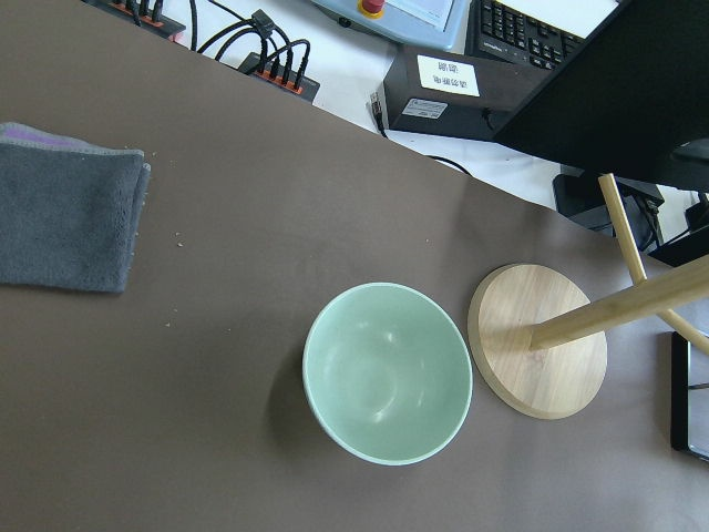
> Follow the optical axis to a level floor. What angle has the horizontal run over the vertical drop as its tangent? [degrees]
28
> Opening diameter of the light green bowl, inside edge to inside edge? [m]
0.124
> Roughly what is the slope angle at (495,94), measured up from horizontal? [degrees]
1
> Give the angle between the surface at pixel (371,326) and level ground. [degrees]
44
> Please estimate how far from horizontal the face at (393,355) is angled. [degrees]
24
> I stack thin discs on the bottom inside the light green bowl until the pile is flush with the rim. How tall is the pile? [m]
0.045
